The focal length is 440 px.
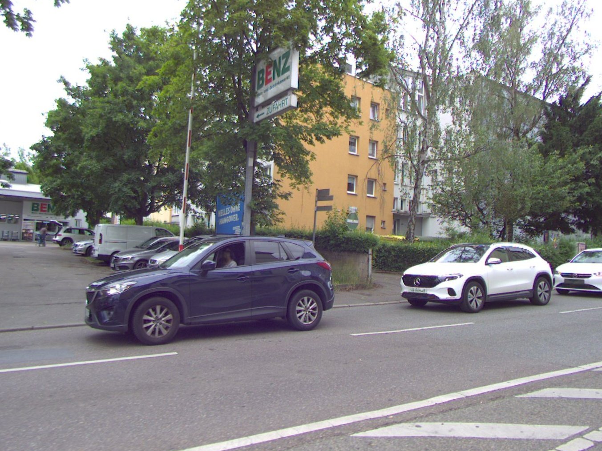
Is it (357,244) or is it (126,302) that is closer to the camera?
(126,302)

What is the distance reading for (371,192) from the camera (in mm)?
33364

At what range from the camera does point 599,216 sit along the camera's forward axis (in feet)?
84.2

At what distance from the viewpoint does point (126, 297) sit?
6.25m

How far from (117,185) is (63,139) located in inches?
237

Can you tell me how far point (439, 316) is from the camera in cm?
966

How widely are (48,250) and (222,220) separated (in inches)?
489

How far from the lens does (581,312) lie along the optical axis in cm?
1042

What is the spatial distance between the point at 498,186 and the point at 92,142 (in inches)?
785

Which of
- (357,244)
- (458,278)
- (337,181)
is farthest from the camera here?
(337,181)

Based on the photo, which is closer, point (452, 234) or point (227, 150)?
point (227, 150)

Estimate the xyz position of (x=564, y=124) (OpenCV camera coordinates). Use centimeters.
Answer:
(1469, -547, 2615)

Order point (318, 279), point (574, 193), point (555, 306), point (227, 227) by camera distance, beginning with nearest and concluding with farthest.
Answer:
point (318, 279)
point (555, 306)
point (227, 227)
point (574, 193)

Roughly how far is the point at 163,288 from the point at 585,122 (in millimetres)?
26021

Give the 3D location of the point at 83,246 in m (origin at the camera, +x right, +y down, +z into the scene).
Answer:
(-12.93, 1.18, 24.93)

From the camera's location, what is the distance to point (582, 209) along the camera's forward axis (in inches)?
1043

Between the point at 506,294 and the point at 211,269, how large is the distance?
8080mm

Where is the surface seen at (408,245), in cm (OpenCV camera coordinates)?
(442, 81, 1873)

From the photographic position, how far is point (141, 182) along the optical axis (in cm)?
2185

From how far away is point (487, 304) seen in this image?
11.7 metres

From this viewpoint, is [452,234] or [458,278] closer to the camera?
[458,278]

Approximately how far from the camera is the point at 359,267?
14.7 metres

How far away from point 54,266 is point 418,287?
1377 centimetres
